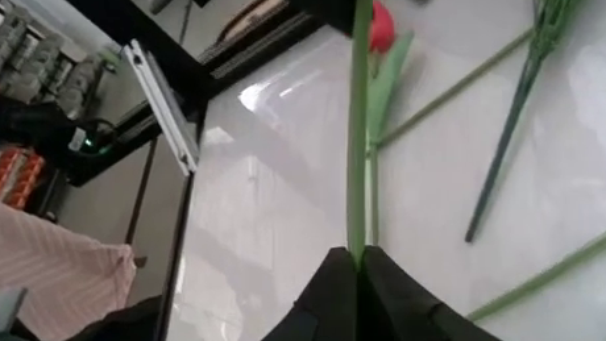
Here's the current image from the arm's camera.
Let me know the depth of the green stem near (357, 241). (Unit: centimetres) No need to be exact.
approx. 10 cm
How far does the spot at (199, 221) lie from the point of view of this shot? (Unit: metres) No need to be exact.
approx. 0.40 m
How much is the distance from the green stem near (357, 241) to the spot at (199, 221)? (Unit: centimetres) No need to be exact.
approx. 32 cm
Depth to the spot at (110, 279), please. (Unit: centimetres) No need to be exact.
approx. 189 cm
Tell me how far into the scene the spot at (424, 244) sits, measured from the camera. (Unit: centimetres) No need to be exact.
approx. 24 cm
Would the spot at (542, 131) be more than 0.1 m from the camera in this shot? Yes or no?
yes
